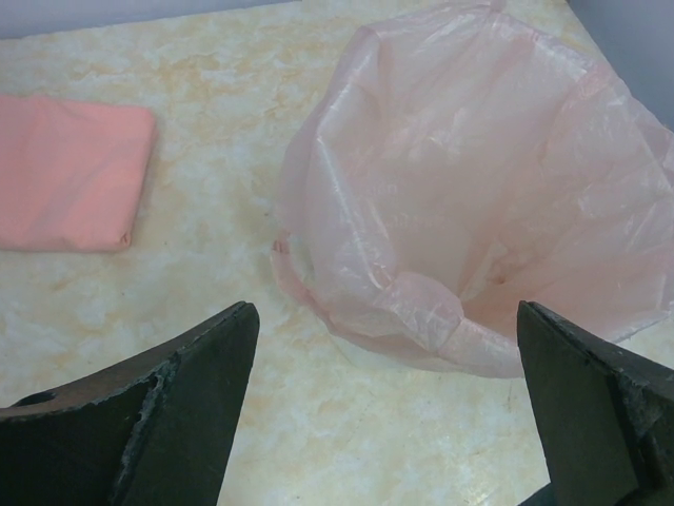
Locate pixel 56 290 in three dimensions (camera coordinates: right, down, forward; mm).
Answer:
(-269, 36, 468)

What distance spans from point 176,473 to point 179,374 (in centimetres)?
2.1

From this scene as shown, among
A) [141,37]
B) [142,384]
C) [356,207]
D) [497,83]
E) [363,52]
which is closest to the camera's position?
[142,384]

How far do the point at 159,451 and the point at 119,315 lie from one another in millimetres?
416

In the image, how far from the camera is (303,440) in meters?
0.45

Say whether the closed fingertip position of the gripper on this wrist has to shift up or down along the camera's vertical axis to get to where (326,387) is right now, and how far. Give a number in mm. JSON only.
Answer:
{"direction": "down", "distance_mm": 119}

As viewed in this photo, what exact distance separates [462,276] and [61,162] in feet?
1.37

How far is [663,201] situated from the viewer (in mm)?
263

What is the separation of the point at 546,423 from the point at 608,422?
0.04 m

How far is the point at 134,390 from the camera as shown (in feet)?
0.28

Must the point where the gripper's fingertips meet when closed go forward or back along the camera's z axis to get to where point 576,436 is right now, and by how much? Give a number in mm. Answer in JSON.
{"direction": "back", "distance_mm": 52}

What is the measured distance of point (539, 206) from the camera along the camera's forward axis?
1.127 ft

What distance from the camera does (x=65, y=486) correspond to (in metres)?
0.07

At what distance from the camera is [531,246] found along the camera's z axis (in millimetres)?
363

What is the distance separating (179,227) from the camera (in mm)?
510

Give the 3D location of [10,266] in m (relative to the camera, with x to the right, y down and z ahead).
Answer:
(-0.312, 0.013, 0.469)

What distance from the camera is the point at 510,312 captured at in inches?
13.95

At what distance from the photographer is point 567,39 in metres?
0.74

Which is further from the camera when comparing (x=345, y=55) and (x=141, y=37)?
(x=141, y=37)

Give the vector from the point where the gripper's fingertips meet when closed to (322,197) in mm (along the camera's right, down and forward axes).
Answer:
(-23, -47, 84)

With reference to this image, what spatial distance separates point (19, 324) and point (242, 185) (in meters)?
0.25

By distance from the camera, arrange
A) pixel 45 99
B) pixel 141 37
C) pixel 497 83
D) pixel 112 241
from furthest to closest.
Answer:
pixel 141 37 > pixel 45 99 > pixel 112 241 > pixel 497 83

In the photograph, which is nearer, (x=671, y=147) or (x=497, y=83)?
(x=671, y=147)

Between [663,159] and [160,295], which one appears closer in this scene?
[663,159]

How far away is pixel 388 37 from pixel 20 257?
41.7cm

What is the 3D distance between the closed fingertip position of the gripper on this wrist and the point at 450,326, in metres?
0.07

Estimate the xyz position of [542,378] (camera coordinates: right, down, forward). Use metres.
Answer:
(0.057, 0.035, 0.119)
